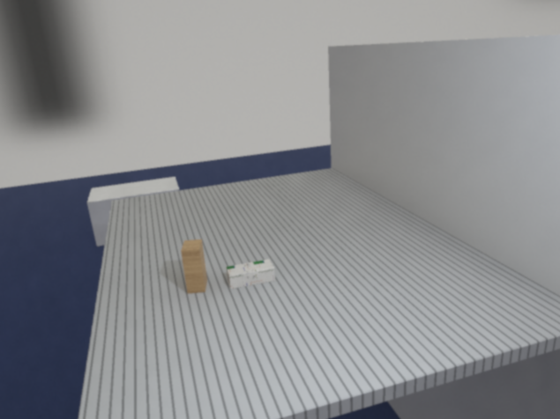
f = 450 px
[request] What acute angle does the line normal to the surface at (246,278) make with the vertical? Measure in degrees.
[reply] 90 deg
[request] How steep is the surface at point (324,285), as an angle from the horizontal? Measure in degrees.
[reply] 0 deg
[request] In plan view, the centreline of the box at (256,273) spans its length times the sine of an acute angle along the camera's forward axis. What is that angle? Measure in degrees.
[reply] 15 deg
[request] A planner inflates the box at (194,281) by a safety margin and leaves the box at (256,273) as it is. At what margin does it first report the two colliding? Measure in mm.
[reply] 45 millimeters
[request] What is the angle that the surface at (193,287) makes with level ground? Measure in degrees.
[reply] 90 deg
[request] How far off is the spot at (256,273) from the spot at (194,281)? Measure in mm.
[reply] 128 millimeters
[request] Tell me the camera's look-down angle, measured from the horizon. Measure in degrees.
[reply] 20 deg
